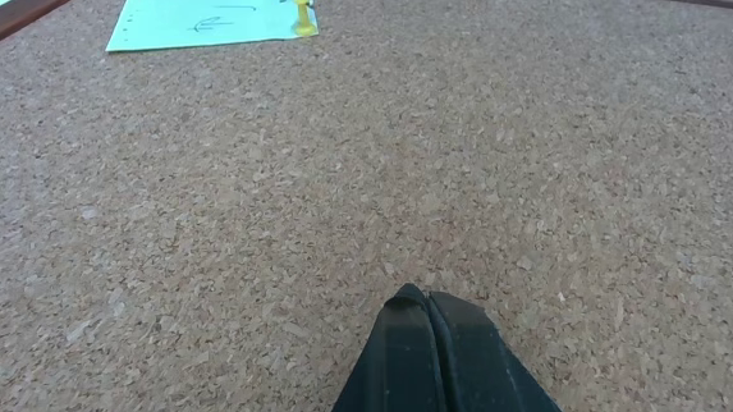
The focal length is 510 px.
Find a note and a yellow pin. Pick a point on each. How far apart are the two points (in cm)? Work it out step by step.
Note: pixel (248, 12), depth ≈ 19.8 cm
Yellow pin: pixel (302, 27), depth ≈ 18.9 cm
Offset in the image plane ≈ 2.5 cm
Depth offset = 19.8 − 18.9 = 0.9 cm
Straight-line distance = √(offset in the image plane² + depth offset²) = √(2.5² + 0.9²) = 2.7 cm
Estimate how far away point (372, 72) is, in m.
0.168
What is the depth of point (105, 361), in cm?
10.2
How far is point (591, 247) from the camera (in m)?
0.119
